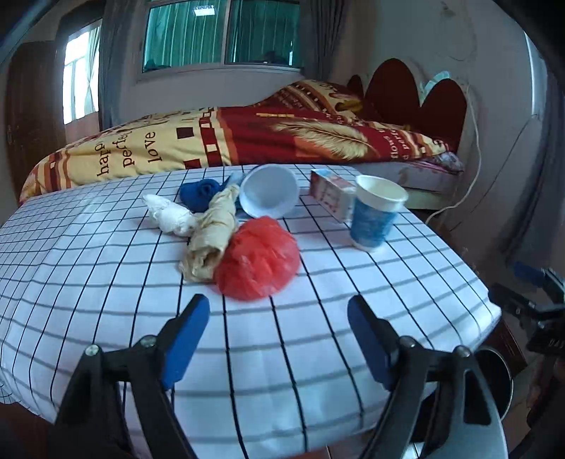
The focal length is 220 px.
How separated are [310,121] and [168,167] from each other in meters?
0.458

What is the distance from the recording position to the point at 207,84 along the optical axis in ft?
4.899

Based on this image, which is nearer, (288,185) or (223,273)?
(223,273)

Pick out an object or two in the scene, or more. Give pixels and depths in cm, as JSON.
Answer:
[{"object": "red bag", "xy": [257, 259], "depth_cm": 19.0}]

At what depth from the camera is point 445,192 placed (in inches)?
31.33

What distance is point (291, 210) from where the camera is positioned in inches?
13.69

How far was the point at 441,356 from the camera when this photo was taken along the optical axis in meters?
0.058

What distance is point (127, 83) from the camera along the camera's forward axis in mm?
1251

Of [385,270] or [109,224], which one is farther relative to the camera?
[109,224]

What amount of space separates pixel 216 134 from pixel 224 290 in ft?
1.516

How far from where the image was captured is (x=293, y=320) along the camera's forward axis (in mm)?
186

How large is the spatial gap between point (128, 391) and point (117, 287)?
0.126 m

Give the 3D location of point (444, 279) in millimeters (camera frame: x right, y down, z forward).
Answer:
(228, 53, 225)

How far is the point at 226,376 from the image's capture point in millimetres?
138

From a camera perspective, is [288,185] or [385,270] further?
[288,185]

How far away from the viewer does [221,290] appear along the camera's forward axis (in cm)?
20.3

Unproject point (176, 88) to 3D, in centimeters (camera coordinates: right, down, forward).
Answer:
(-90.2, -137.5, 143.5)

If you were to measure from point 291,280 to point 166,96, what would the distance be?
207.9 centimetres
